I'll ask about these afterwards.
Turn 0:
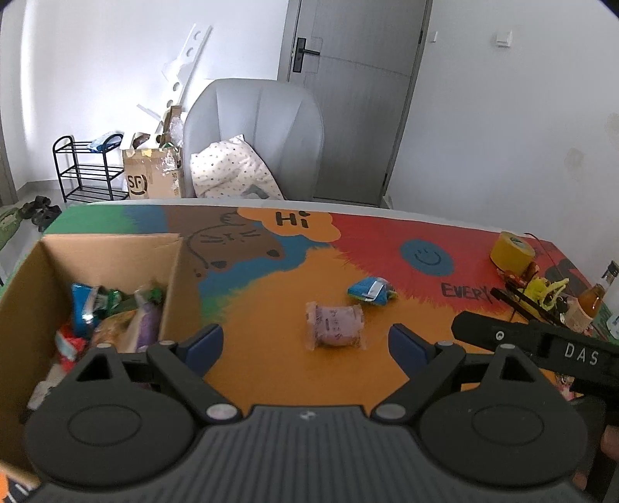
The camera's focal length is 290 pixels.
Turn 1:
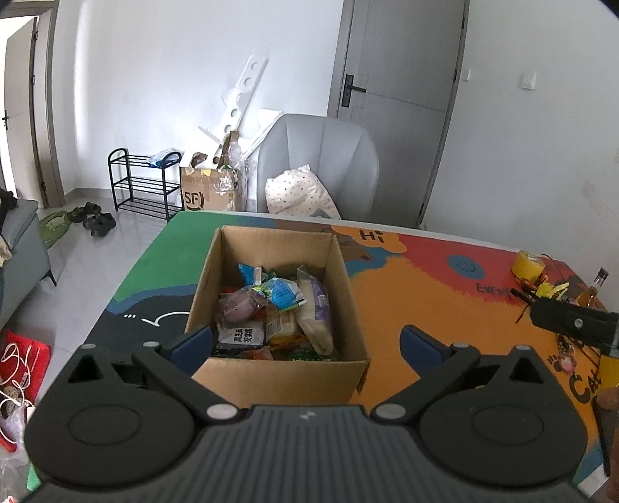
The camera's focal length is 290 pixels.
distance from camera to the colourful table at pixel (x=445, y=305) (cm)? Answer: 44
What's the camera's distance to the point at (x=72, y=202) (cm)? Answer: 202
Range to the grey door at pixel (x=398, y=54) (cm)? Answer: 149
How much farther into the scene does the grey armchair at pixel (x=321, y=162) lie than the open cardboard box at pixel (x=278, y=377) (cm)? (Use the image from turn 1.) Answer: 90
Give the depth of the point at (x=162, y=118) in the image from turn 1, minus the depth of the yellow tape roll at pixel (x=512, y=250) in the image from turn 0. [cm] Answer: 138
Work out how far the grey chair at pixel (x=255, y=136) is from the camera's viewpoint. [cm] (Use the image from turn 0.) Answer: 92
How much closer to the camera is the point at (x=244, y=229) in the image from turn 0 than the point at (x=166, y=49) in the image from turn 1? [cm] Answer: 106
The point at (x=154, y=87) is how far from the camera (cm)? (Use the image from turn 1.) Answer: 163
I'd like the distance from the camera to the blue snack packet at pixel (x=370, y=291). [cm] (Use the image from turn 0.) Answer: 31
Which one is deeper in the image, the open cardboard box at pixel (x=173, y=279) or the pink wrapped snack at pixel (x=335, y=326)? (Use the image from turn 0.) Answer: pink wrapped snack
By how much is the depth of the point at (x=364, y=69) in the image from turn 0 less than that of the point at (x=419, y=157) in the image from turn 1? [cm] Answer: 40
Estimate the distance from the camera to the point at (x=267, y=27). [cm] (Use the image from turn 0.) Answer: 129
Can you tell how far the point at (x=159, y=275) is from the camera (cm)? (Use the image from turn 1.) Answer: 42
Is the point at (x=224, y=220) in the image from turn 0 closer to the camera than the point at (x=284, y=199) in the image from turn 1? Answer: yes
